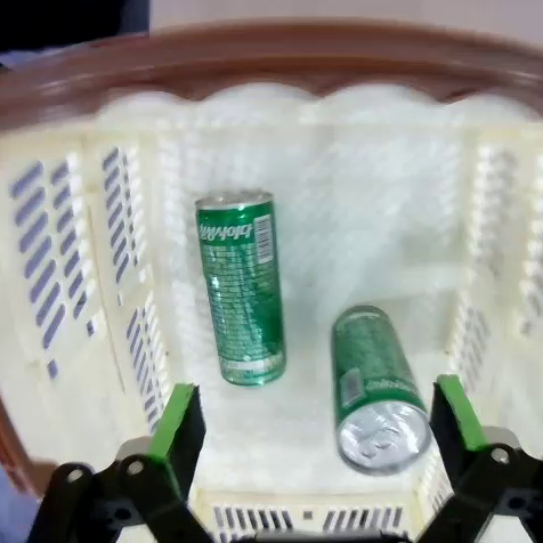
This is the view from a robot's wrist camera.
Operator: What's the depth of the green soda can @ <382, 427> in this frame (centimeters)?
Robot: 20.1 cm
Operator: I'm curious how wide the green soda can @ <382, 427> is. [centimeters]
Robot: 4.5 cm
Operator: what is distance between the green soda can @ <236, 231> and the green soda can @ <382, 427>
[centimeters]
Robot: 13.9 cm
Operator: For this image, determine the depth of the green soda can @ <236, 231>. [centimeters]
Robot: 24.3 cm
